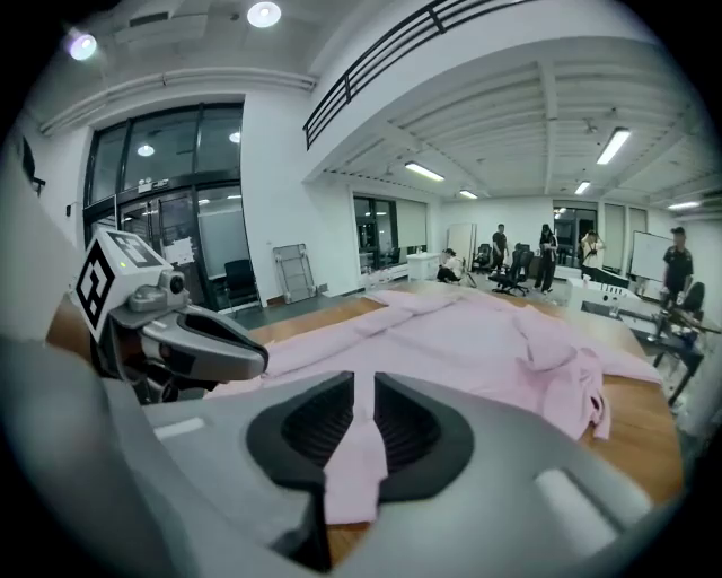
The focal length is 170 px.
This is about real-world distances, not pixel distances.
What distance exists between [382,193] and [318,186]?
1.89 m

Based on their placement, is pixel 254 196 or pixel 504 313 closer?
pixel 504 313

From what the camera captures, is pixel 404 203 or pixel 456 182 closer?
pixel 456 182

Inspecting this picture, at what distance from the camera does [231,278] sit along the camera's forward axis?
2.65m

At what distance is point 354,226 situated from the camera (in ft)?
13.13

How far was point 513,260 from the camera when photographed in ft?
9.12

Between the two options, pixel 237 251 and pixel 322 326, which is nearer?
pixel 322 326

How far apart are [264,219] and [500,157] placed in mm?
4718

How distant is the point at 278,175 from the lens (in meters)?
2.74

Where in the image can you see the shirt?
(358,456)

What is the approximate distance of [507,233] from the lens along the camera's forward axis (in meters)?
4.50

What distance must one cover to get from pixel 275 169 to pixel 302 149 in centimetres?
76.0

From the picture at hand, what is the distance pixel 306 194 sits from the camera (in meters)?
3.16

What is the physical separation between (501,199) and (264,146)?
6.79 meters

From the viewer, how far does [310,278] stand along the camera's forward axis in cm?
339.7

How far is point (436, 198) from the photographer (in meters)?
5.72

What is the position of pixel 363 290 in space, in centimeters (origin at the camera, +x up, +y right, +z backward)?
(-3.2, 3.3, -440.7)

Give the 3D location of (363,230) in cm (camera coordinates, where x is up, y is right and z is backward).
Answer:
(163.1, 3.5, -458.3)
